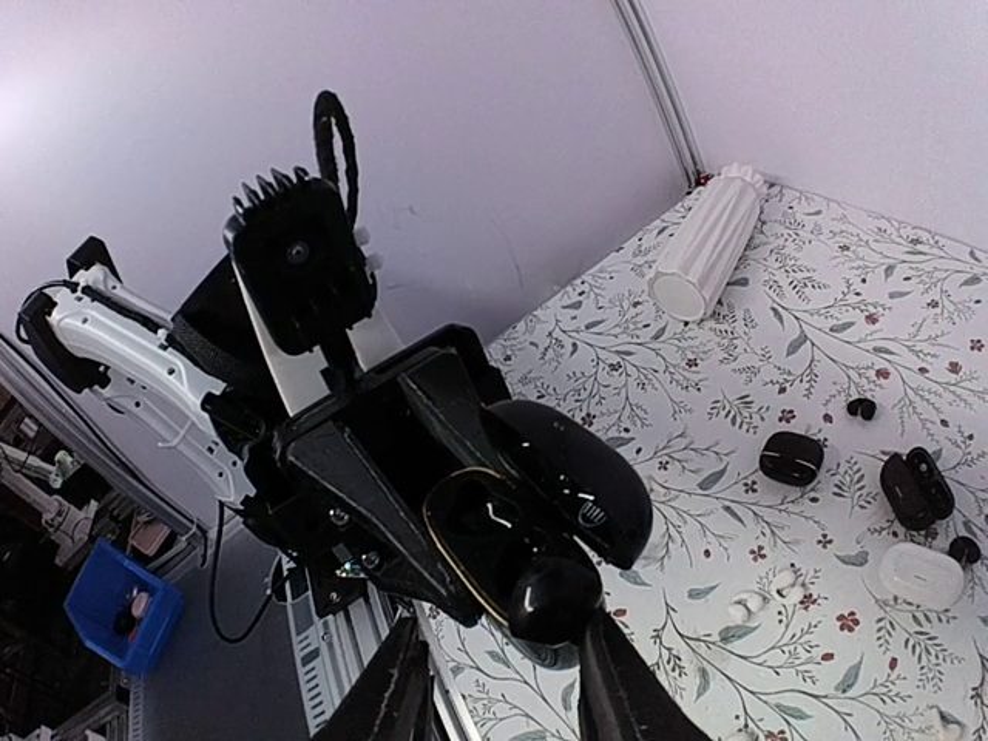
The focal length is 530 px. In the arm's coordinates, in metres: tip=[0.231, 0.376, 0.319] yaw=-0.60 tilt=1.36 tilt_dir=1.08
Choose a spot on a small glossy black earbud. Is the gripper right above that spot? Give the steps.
Small glossy black earbud: at (862, 408)
Going straight down, the gripper lands at: (502, 636)
Gap right in the image: about 0.202 m
Gap up in the image: about 0.230 m
Image right, in the arm's axes = (cos(yaw), sin(yaw)) = (cos(-0.60), sin(-0.60)) = (0.825, -0.565)
Image up, in the arm's axes = (-sin(yaw), cos(yaw)) = (0.565, 0.825)
Move = gap right * image right + gap up * image up = 0.202 * (0.825, -0.565) + 0.230 * (0.565, 0.825) = (0.297, 0.076) m
Target = tip + move = (0.231, 0.376) + (0.297, 0.076) = (0.528, 0.452) m
Distance to move = sqrt(0.297^2 + 0.076^2) = 0.307 m
Lined up (within 0.02 m)? 0.307 >= 0.02, so no
